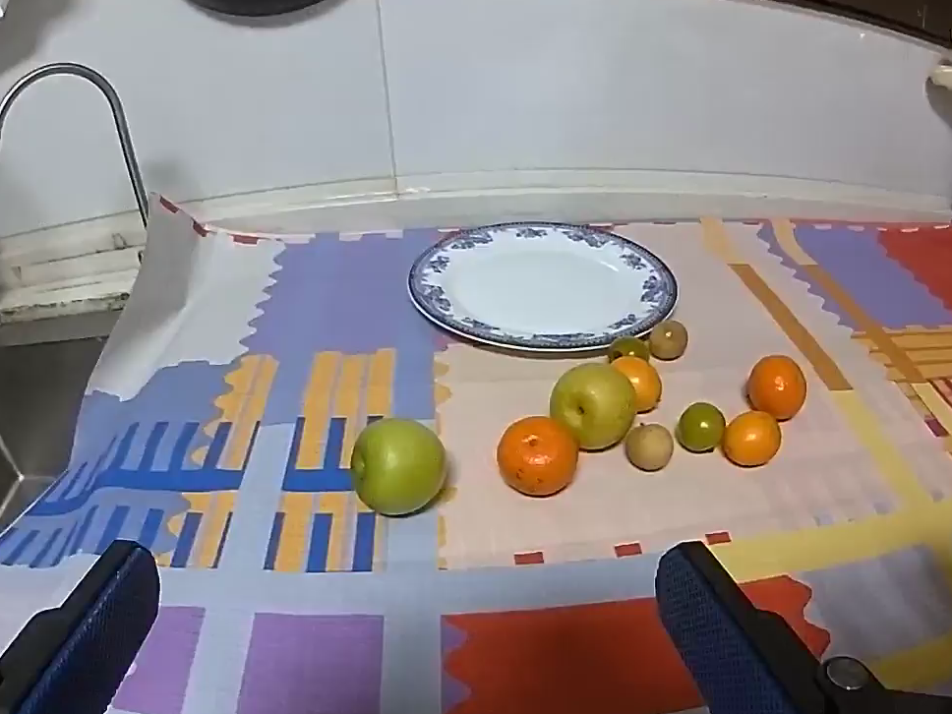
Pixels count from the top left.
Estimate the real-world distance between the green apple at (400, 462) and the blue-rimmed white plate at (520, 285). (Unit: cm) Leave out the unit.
25.3
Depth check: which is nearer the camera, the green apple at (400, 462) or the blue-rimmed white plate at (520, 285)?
green apple
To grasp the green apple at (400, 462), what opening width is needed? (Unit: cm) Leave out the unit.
4.8
